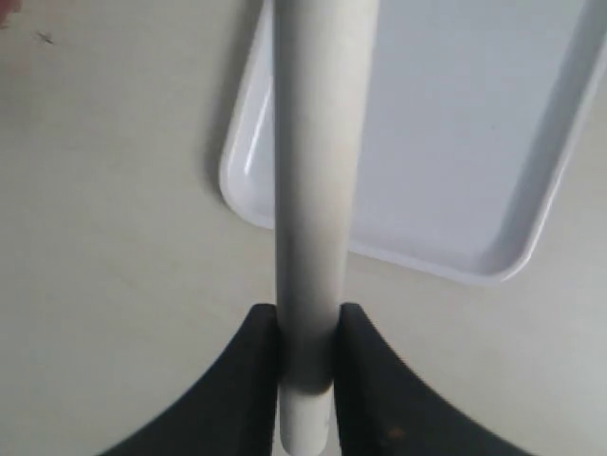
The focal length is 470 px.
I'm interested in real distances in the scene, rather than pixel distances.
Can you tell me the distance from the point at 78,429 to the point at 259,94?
10.23 inches

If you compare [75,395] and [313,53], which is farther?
[75,395]

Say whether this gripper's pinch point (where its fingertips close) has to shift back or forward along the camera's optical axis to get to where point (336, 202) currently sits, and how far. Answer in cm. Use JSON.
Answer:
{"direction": "back", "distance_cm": 3.2}

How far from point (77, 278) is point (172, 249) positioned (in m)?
0.066

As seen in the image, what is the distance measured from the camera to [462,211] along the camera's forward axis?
28.8cm

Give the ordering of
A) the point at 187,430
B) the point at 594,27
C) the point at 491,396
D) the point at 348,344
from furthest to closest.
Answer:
the point at 491,396, the point at 594,27, the point at 348,344, the point at 187,430

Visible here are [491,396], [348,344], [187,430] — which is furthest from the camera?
[491,396]

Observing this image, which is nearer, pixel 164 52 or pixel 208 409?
pixel 208 409

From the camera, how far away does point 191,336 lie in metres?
0.311

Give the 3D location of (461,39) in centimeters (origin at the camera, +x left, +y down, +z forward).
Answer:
(-9.2, -9.8, 27.3)

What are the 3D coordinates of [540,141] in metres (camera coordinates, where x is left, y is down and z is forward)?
(-0.141, -0.041, 0.279)

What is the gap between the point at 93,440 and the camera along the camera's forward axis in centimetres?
32.7

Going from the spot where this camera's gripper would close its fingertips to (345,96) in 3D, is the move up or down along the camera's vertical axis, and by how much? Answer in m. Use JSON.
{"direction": "up", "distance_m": 0.052}

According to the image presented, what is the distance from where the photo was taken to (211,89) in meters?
0.285

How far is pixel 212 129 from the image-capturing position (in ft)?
0.945

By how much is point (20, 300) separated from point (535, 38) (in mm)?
358

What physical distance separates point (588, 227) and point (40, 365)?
365 mm

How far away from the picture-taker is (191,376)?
31.6 cm

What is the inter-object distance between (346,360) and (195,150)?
0.221m

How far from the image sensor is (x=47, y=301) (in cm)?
31.0

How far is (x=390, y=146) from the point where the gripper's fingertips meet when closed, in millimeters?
186

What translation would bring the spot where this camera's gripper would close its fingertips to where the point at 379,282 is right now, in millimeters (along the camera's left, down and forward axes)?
(-48, 13, 179)

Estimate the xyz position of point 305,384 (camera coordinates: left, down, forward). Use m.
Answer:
(-0.001, 0.041, 0.110)

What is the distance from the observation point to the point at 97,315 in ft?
1.019

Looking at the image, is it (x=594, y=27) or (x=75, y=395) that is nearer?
(x=594, y=27)

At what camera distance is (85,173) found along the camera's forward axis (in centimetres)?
29.5

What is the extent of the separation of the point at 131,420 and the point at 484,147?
292 mm
